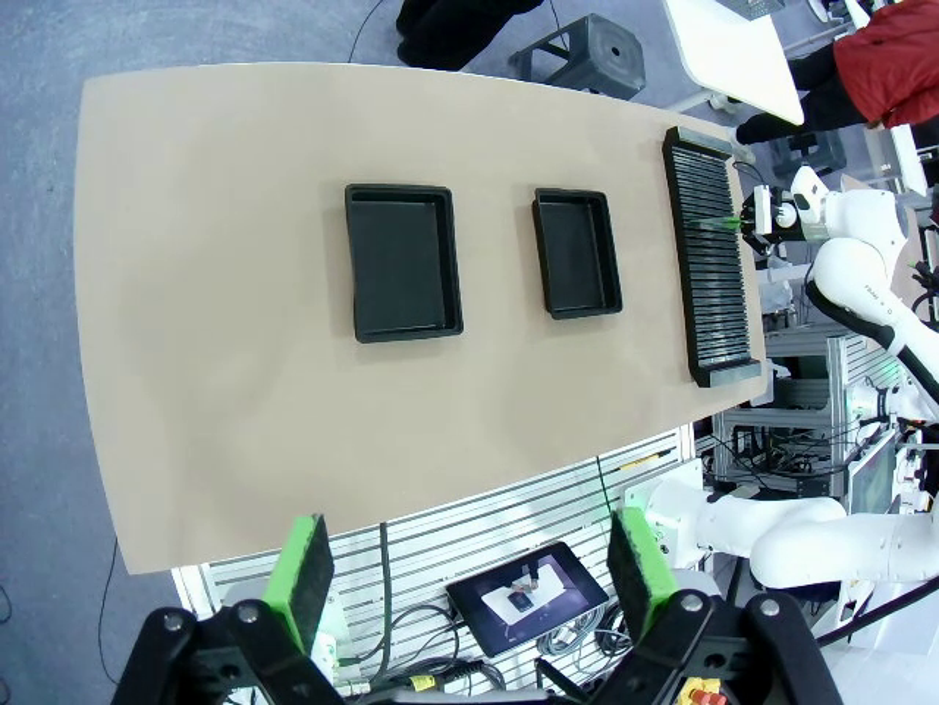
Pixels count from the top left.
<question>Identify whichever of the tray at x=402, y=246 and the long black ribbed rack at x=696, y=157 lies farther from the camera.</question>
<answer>long black ribbed rack</answer>
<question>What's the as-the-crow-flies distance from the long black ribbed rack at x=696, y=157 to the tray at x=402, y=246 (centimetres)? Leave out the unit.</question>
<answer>63.1</answer>
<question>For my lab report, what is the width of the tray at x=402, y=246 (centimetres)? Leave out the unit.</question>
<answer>13.0</answer>
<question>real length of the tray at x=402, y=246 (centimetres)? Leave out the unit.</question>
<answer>18.9</answer>
